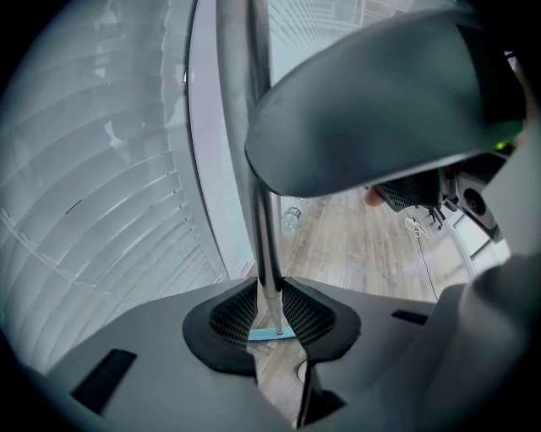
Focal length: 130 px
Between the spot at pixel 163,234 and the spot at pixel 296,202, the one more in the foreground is the spot at pixel 163,234.
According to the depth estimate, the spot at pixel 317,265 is 58.3 centimetres from the camera.
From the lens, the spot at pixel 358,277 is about 55.6 centimetres away.
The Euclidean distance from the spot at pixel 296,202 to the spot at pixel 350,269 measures 53.8 centimetres.
